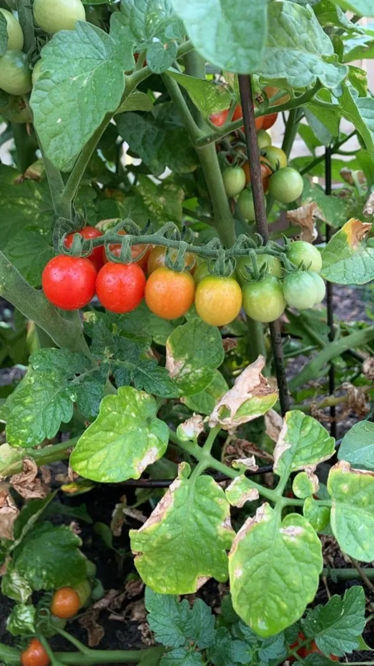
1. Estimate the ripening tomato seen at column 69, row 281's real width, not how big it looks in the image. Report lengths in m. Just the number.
0.027
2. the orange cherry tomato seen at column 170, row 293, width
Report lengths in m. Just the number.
0.024
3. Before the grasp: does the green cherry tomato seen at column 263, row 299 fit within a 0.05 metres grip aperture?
Yep
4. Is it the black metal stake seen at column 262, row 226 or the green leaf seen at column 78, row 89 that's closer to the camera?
green leaf
